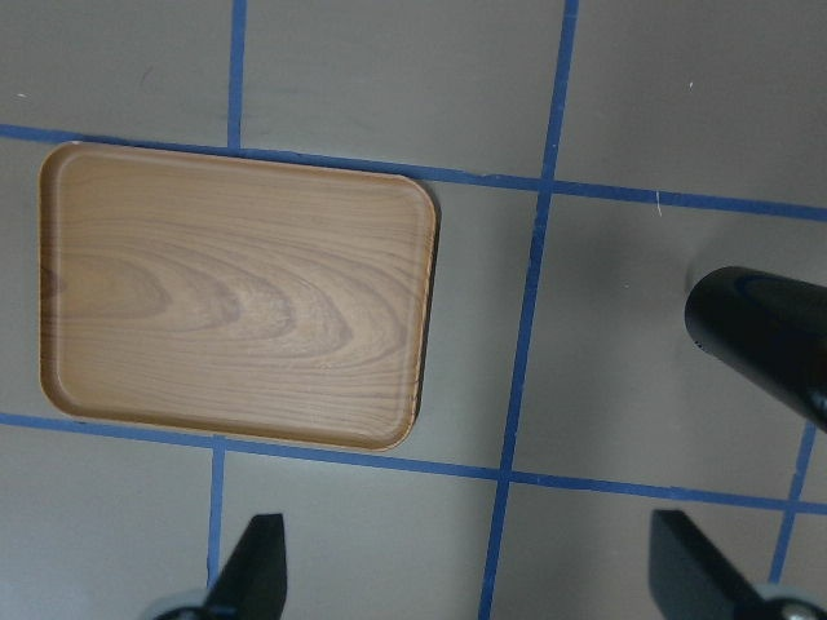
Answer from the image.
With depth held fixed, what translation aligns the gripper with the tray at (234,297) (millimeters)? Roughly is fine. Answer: 160 millimeters left and 35 millimeters up.
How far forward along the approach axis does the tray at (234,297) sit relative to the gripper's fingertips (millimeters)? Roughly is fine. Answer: About 328 millimeters.
